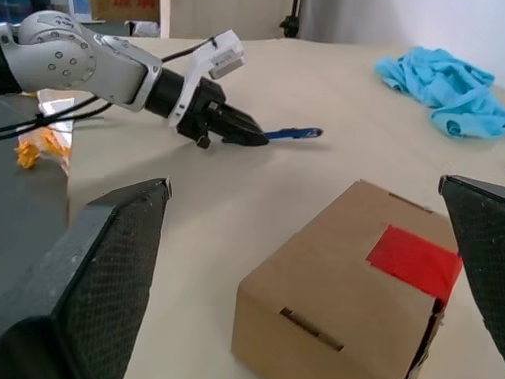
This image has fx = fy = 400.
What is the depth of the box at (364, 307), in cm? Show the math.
True span ≈ 9.4 cm
Edges: (263, 262), (432, 338)
Span in the image = sqrt((432 - 263)^2 + (338 - 262)^2) = 185 px
Distance = focal length * true span / span in the image = 400 * 9.4 / 185 = 20.3 cm
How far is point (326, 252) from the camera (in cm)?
23.6
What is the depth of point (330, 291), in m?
0.21
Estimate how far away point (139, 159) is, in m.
0.39
